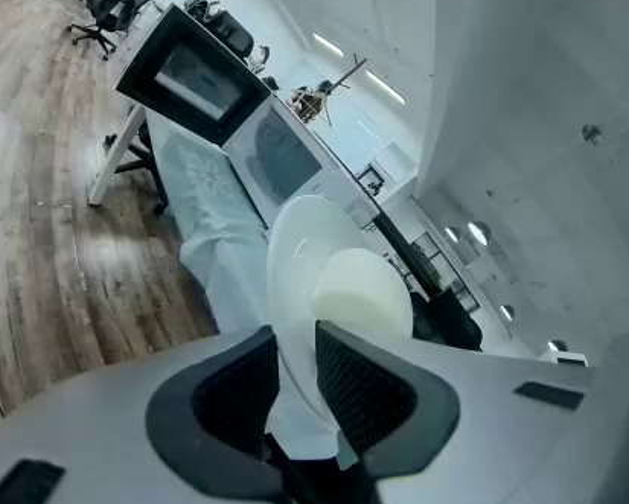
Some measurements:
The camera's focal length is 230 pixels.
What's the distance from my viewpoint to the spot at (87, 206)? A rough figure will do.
809mm

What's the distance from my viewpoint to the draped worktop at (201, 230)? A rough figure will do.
439mm

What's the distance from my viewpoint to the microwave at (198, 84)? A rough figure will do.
438mm

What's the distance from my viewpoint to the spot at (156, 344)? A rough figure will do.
824mm

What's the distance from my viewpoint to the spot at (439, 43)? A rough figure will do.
1115mm

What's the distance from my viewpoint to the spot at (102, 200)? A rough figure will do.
899mm

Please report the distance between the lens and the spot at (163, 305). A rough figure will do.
956mm

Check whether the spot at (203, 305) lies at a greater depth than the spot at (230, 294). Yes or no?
yes

